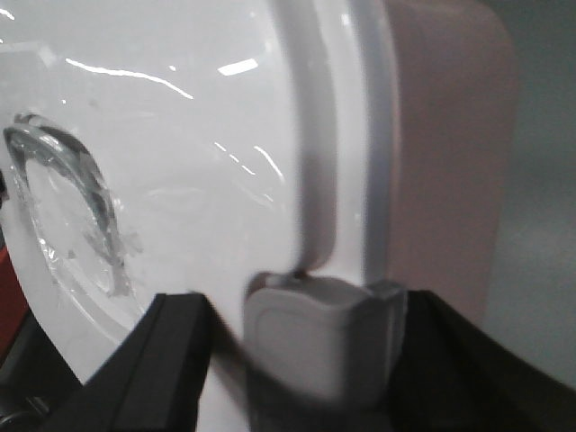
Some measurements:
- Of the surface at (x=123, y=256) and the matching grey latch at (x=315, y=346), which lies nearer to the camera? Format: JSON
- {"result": "matching grey latch at (x=315, y=346)"}
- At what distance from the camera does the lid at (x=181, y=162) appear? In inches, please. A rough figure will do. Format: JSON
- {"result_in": 4}
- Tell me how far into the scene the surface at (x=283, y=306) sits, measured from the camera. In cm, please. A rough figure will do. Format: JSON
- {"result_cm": 9}
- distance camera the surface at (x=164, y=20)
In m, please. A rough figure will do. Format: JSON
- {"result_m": 0.09}
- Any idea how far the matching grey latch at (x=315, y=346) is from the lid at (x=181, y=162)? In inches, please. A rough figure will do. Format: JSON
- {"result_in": 2}
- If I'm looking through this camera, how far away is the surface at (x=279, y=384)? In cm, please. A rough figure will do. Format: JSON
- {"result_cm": 9}
